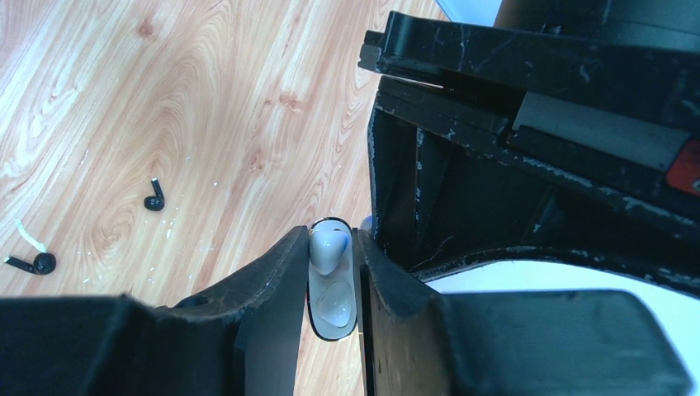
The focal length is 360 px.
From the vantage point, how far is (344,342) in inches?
21.64

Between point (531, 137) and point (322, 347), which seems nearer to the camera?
point (531, 137)

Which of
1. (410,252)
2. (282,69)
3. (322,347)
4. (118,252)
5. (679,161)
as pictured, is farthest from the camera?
(322,347)

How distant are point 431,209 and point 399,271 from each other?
2.8 centimetres

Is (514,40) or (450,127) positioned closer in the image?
(514,40)

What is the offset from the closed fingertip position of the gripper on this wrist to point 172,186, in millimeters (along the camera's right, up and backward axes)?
(-173, 27, -212)

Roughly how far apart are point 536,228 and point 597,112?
0.095 feet

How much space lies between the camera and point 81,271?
0.315m

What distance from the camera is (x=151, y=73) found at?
1.113 ft

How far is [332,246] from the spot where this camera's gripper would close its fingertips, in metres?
0.004

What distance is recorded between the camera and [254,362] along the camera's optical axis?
0.071 m

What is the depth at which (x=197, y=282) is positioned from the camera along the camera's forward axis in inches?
15.24

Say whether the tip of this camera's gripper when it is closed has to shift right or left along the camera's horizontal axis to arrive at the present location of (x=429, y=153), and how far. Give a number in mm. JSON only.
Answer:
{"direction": "right", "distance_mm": 31}

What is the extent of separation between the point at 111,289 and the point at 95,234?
56 mm

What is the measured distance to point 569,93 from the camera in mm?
63

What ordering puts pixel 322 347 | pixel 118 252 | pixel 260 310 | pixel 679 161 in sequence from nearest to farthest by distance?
pixel 679 161 → pixel 260 310 → pixel 118 252 → pixel 322 347

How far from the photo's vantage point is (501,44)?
72 millimetres

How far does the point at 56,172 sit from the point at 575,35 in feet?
1.215

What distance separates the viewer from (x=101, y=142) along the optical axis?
317 mm

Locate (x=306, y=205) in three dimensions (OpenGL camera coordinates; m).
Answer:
(-0.053, -0.013, -0.478)

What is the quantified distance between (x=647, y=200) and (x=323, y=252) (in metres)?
0.109

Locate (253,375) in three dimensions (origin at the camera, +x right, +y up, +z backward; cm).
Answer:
(-1.9, -3.6, -7.0)

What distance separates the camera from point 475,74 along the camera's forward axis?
0.253 ft

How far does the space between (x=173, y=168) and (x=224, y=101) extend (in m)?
0.091

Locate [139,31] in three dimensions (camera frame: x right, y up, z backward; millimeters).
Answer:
(-194, 155, -330)

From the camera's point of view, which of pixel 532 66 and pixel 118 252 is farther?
pixel 118 252

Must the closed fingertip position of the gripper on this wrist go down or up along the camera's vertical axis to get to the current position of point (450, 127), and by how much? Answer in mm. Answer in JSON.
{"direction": "up", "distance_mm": 36}
